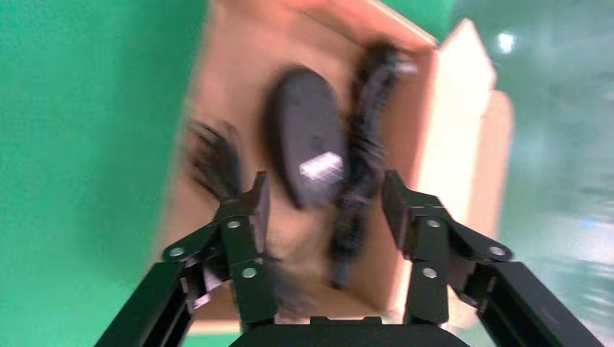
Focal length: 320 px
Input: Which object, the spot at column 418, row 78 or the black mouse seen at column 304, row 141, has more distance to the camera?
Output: The spot at column 418, row 78
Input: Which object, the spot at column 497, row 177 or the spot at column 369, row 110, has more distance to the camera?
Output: The spot at column 497, row 177
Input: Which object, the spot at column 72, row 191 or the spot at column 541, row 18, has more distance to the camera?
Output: The spot at column 541, row 18
